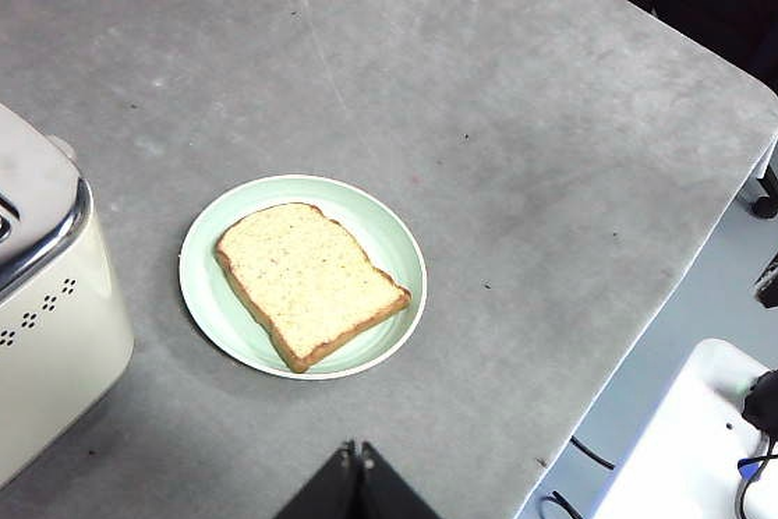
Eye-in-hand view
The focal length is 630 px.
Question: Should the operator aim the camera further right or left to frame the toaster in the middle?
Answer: Left

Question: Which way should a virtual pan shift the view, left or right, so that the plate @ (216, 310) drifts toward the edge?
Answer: Right

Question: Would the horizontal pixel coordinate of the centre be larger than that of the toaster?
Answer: Yes

